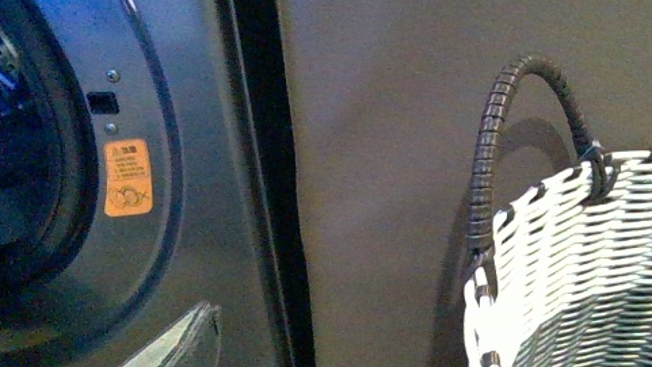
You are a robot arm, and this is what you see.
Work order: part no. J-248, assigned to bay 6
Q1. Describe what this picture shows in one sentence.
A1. The grey front of what looks like a front-loading washing machine with an orange sticker is on the left, and a white woven basket with a dark wrapped handle is on the right, next to a plain dark panel.

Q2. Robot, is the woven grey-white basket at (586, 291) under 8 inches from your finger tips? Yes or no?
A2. no

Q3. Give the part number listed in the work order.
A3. The part number is J-248.

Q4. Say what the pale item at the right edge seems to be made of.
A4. Woven strips or cord

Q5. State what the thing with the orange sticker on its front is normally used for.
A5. Washing clothes

